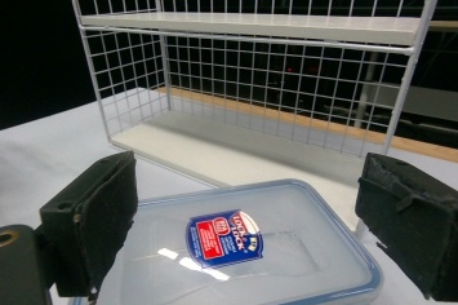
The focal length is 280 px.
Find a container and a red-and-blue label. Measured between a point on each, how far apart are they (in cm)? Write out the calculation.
Container: at (248, 247), depth ≈ 20.0 cm
Red-and-blue label: at (223, 235), depth ≈ 20.8 cm
Difference across the image ≈ 1.8 cm
Depth difference = 20.8 − 20.0 = 0.8 cm
Straight-line distance = √(difference across the image² + depth difference²) = √(1.8² + 0.8²) = 2.0 cm
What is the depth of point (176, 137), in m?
0.475
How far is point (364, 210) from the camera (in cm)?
8.9
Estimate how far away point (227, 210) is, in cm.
23.3
